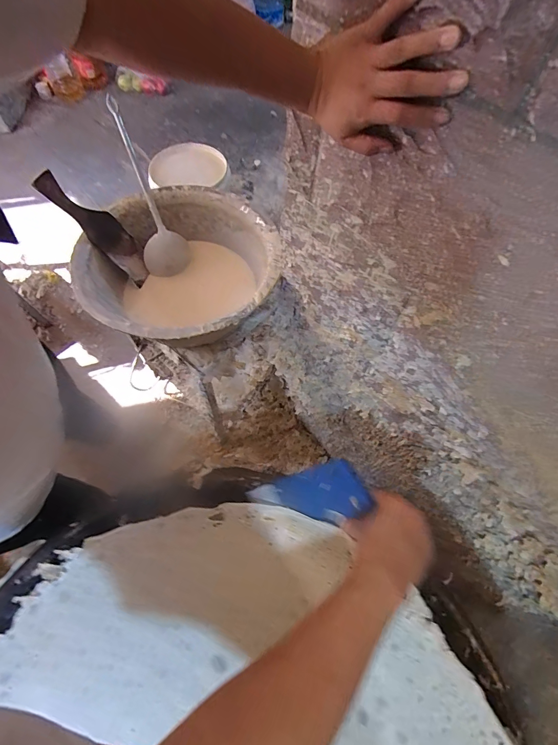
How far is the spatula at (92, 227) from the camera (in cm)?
76.9
